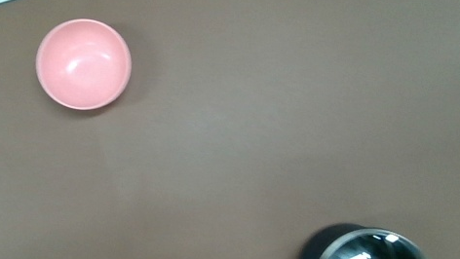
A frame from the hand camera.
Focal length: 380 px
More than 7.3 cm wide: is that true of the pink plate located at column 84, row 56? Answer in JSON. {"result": true}
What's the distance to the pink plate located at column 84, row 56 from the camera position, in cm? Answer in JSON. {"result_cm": 60.1}
